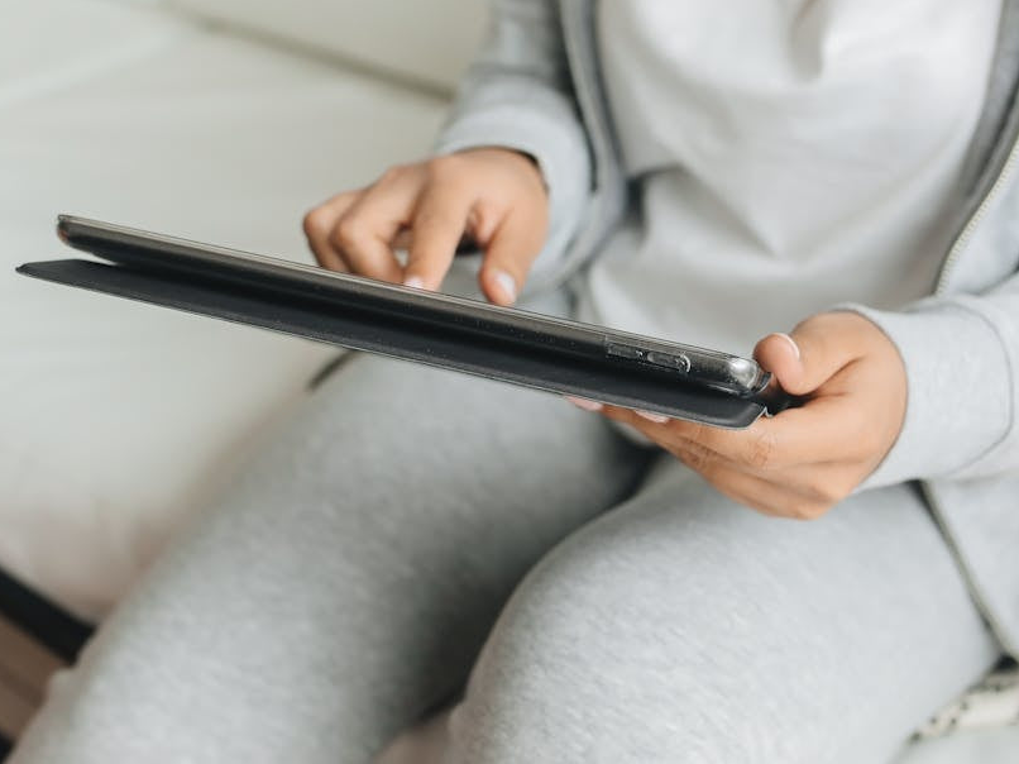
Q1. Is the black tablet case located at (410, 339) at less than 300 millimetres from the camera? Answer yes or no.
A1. No

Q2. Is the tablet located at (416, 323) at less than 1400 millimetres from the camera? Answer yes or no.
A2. Yes

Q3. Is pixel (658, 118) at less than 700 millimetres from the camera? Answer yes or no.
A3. No

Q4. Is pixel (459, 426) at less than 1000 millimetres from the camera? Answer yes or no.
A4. Yes

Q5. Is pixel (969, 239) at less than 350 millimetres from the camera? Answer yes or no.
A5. No

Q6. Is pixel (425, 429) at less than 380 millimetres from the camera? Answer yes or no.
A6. No

